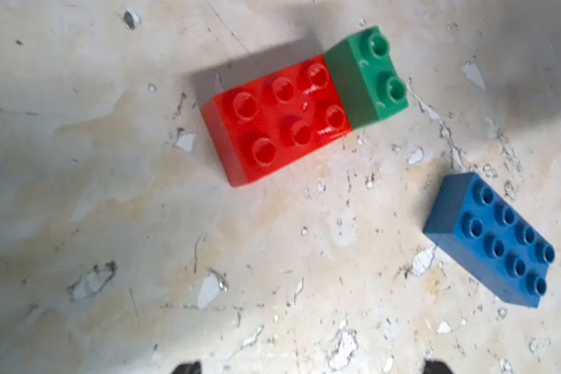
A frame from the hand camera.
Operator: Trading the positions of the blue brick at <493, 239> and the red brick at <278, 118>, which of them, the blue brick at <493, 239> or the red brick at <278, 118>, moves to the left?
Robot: the blue brick
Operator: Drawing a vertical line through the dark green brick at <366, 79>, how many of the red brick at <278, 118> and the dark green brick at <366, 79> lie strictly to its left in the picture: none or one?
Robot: one
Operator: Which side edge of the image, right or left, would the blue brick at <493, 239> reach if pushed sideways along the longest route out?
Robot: left
